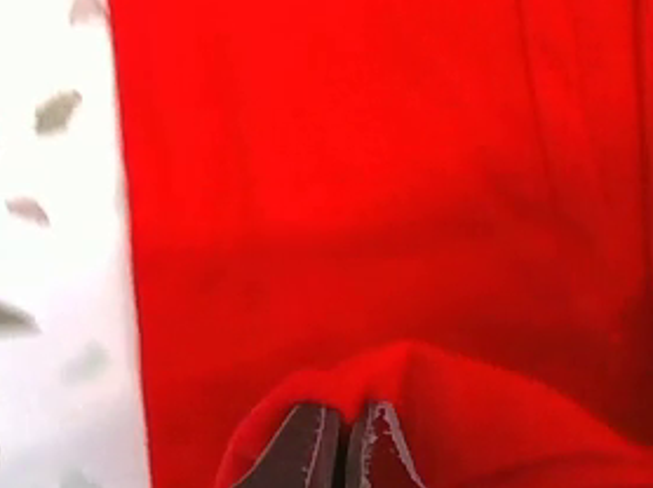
How much distance separates the camera from the spot at pixel (630, 202)?
A: 24 centimeters
B: 12 centimeters
C: 6 centimeters

A

Estimate the camera's range to the spot at pixel (81, 205).
A: 21 centimeters
B: 5 centimeters
C: 10 centimeters

A

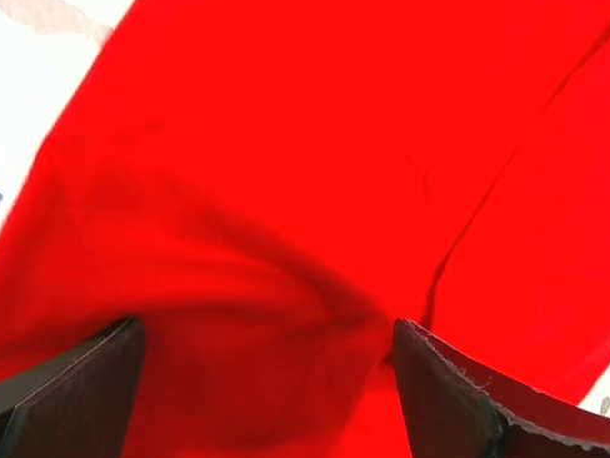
How much distance separates the camera from the spot at pixel (416, 33)?
A: 8 centimeters
B: 17 centimeters

B

Estimate the camera's range to the spot at pixel (445, 416).
A: 10 centimeters
B: 5 centimeters

A

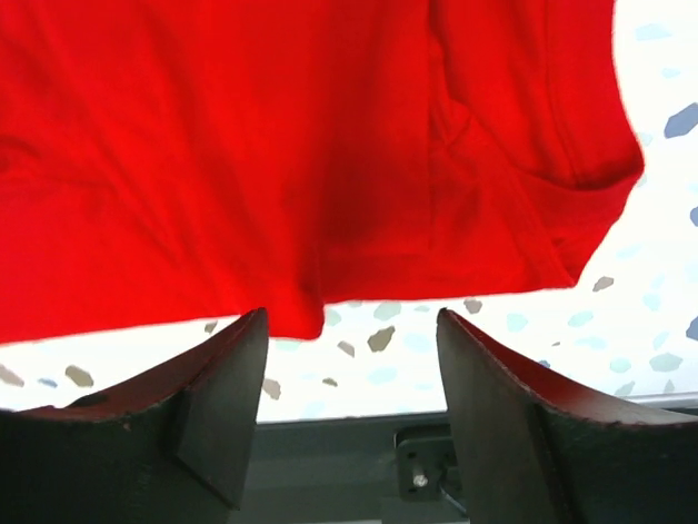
How much distance separates the camera from the spot at pixel (50, 366)?
A: 25 centimeters
B: 42 centimeters

A

Estimate the camera's range to the spot at pixel (143, 481).
A: 11 centimeters
B: 20 centimeters
C: 4 centimeters
D: 6 centimeters

D

